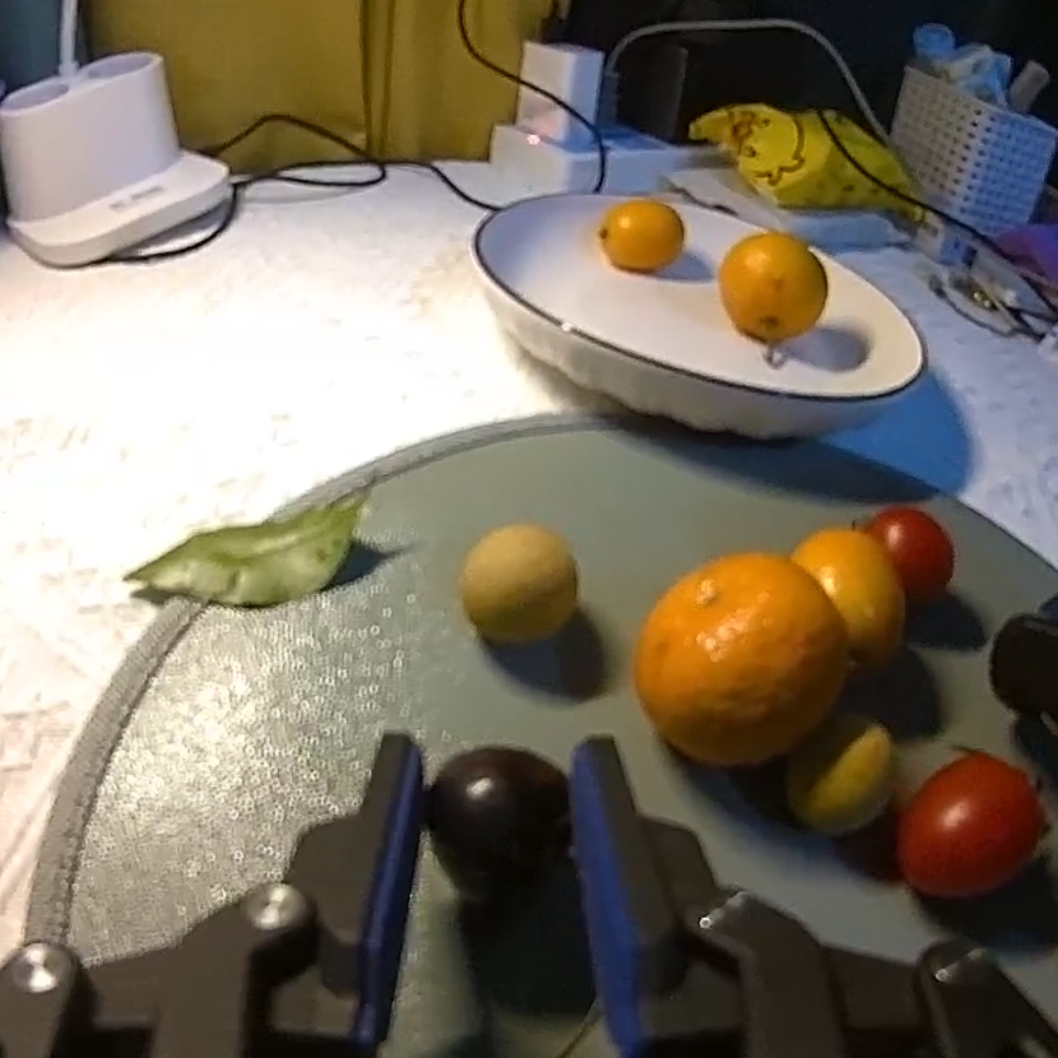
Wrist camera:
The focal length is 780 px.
From this photo, how wide is the orange fruit at 741,657? In millimetres, please. -> 41 mm
Say the depth of the red tomato at 975,824. In millimetres, please. -> 124 mm
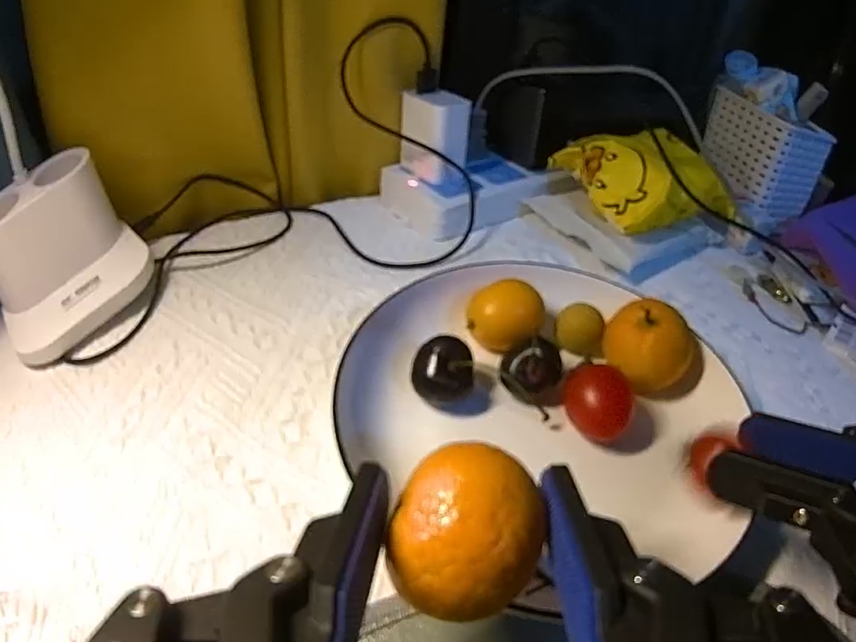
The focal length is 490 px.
Say the depth of the big orange at 469,517. In millimetres, please. -> 96 mm
